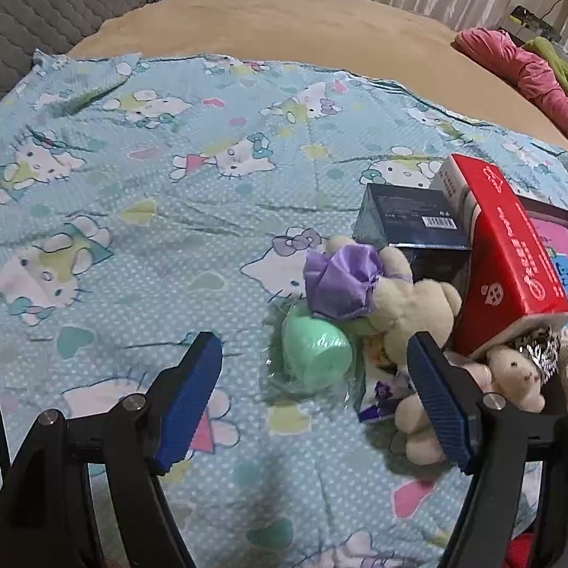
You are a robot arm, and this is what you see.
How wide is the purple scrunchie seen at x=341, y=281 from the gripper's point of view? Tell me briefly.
Around 4.9 cm, I'd say.
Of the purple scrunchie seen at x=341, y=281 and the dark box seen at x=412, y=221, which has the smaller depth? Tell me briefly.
The purple scrunchie sits closer.
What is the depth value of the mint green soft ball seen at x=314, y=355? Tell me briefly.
It's roughly 18.4 cm from the lens.
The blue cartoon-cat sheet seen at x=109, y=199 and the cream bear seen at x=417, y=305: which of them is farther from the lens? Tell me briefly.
The blue cartoon-cat sheet, by depth.
